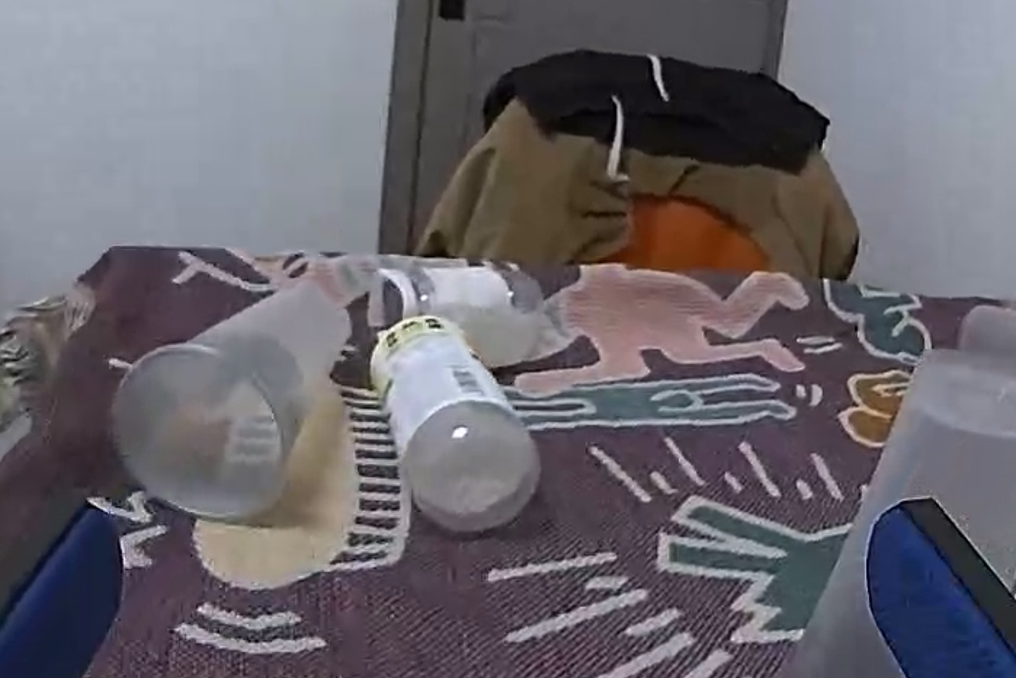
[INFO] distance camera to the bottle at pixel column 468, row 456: 15.9 inches
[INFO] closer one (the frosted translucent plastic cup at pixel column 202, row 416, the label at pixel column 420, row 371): the frosted translucent plastic cup
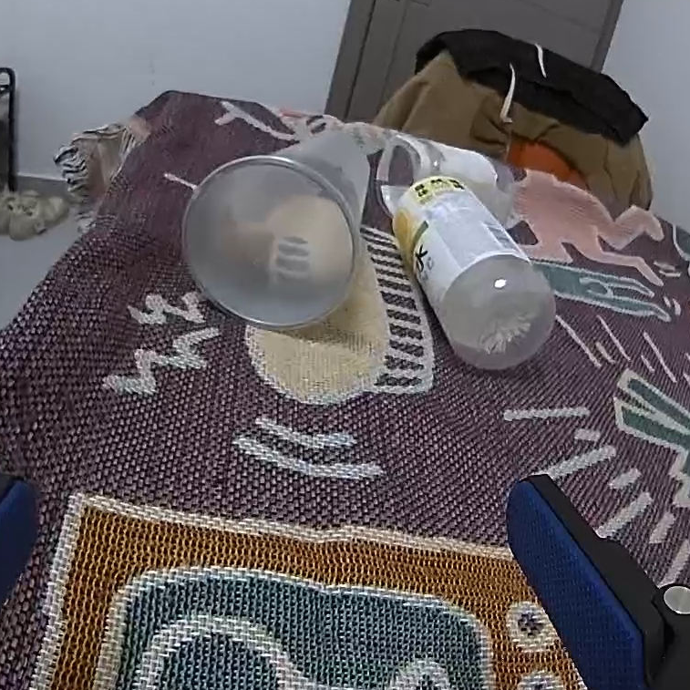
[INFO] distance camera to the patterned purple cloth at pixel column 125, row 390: 8.8 inches
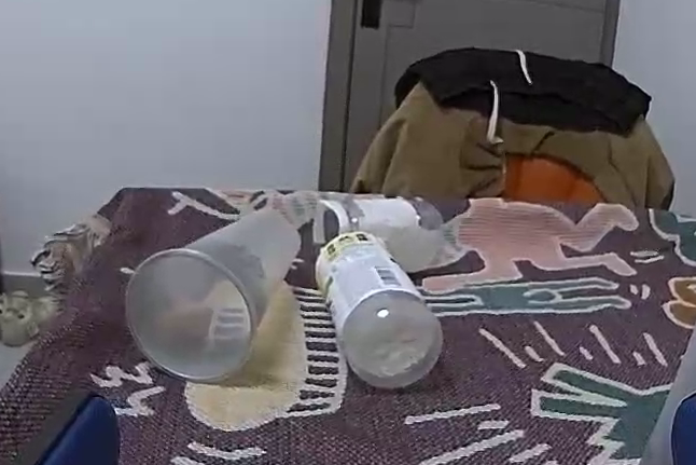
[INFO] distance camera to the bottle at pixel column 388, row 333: 15.9 inches
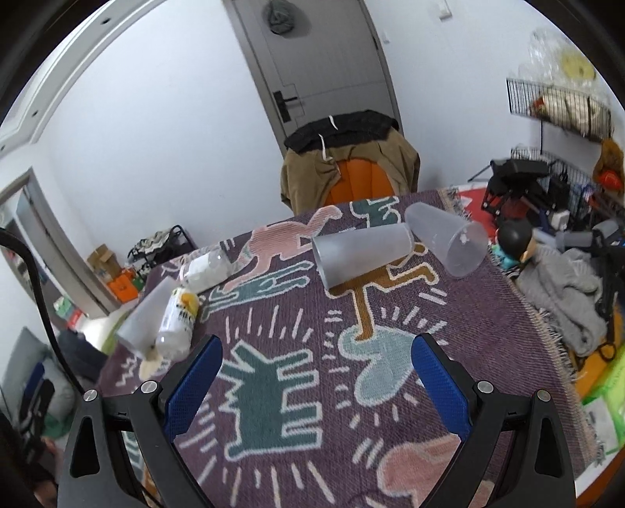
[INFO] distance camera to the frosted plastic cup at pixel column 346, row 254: 13.2 inches
